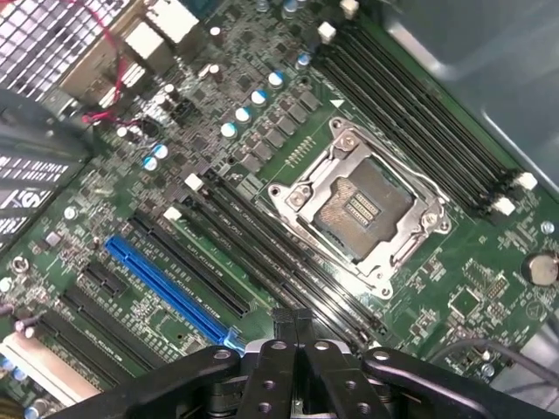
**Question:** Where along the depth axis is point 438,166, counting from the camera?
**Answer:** about 216 millimetres

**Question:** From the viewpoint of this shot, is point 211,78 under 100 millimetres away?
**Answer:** no

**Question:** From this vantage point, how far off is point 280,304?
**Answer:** about 214 millimetres

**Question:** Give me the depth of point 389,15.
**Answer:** about 204 millimetres

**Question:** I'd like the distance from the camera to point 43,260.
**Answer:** about 207 millimetres

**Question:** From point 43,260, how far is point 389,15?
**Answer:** about 256 millimetres

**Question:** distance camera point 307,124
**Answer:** about 212 millimetres

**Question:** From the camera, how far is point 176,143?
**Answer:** about 209 millimetres

